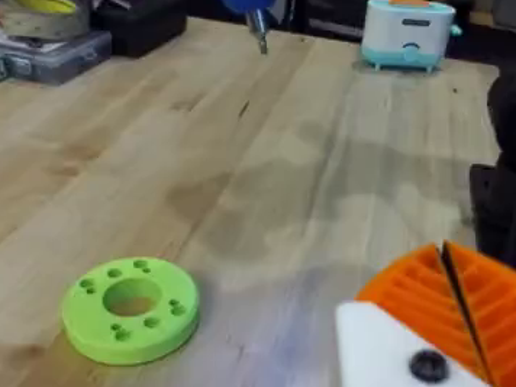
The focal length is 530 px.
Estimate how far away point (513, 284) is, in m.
0.143
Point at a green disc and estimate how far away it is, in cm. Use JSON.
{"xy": [131, 305], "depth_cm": 37.3}
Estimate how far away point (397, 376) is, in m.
0.110
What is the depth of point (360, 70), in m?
0.814
